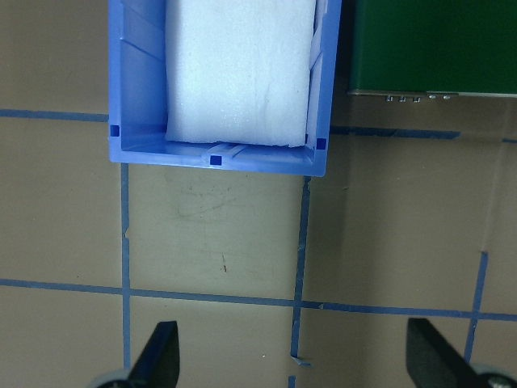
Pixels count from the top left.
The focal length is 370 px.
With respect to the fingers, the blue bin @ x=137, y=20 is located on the left.
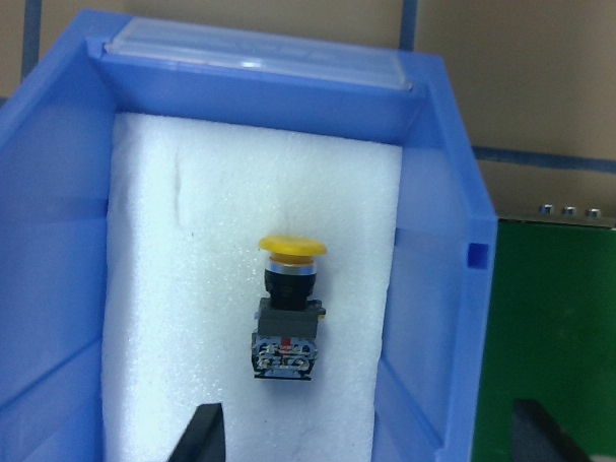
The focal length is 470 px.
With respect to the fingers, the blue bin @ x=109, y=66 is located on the left.
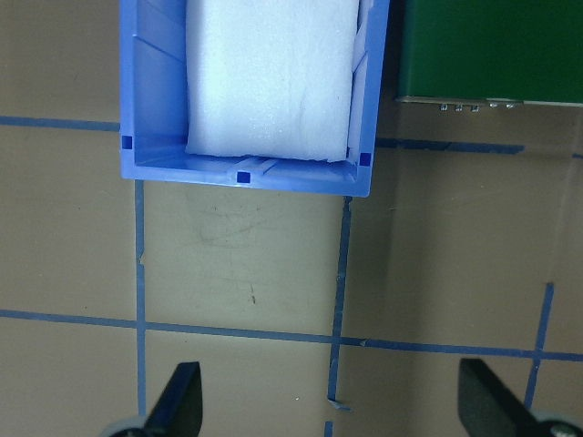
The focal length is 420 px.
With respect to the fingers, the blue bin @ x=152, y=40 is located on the left.
